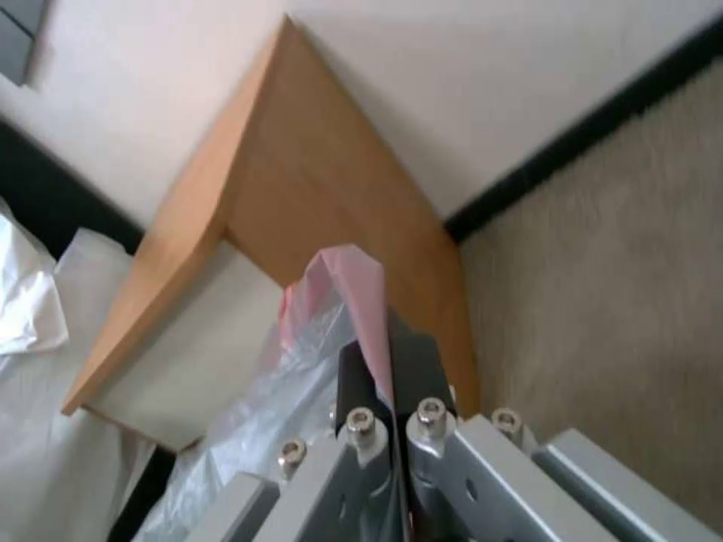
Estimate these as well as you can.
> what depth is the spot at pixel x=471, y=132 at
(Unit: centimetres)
The range from the camera to the spot at pixel x=471, y=132 is 57.9 centimetres.
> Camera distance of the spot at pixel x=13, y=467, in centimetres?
The spot at pixel x=13, y=467 sits 47.1 centimetres from the camera.
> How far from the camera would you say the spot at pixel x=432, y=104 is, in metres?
The distance between the lens and the spot at pixel x=432, y=104 is 0.555 metres.
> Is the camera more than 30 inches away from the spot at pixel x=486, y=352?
Nope
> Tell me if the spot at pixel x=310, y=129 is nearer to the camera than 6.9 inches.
Nope
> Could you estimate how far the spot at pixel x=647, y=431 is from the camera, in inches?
The spot at pixel x=647, y=431 lies at roughly 15.7 inches from the camera.
